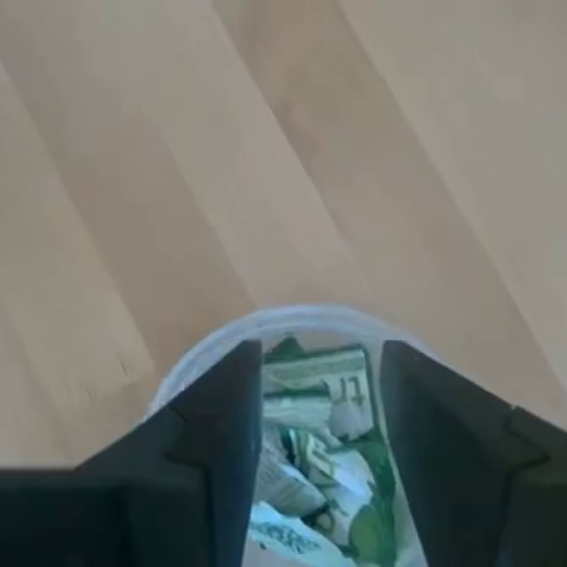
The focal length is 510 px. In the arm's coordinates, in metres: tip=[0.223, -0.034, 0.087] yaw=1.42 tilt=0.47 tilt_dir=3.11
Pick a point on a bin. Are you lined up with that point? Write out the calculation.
Bin: at (289, 355)
Where the gripper would land: (314, 358)
Gap right in the image ~ -0.008 m
Gap up in the image ~ 0.001 m
Image right, in the arm's axes = (cos(yaw), sin(yaw)) = (cos(1.42), sin(1.42)) = (0.150, 0.989)
Image up, in the arm's axes = (-sin(yaw), cos(yaw)) = (-0.989, 0.150)
Move = gap right * image right + gap up * image up = -0.008 * (0.150, 0.989) + 0.001 * (-0.989, 0.150) = (-0.002, -0.008) m
New position = tip + move = (0.223, -0.034) + (-0.002, -0.008) = (0.221, -0.042) m
Length of the move = sqrt((-0.002)**2 + (-0.008)**2) = 0.008 m
Lined up (within 0.02 m)? 0.008 < 0.02, so yes
